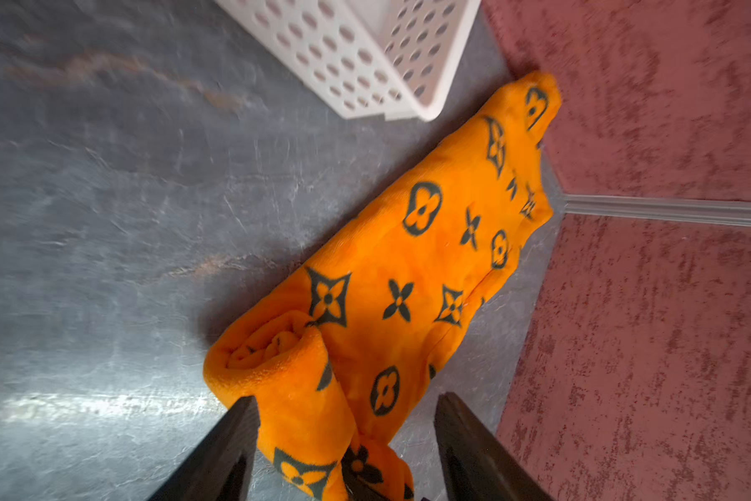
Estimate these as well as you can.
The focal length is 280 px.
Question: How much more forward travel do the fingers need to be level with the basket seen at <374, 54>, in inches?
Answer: 4.6 inches.

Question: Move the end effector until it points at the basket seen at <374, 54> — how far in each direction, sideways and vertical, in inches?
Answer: 0.6 inches right and 4.2 inches up.

